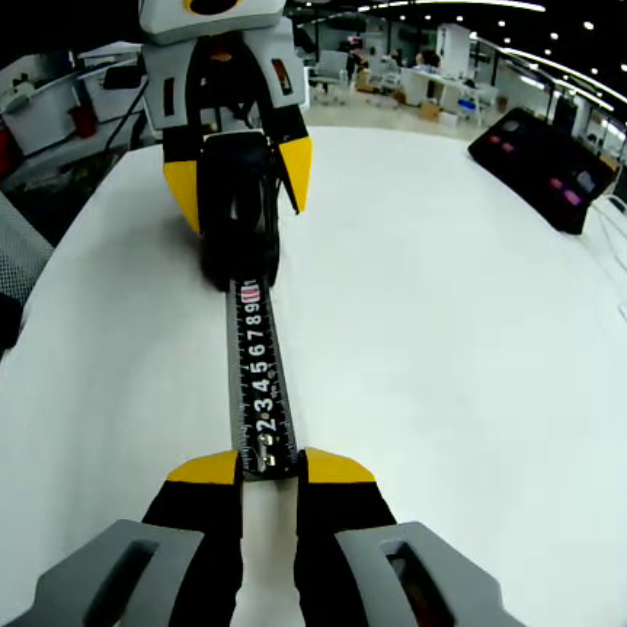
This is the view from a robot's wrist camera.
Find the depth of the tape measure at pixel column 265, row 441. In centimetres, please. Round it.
12
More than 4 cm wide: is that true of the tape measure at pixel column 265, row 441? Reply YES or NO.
NO
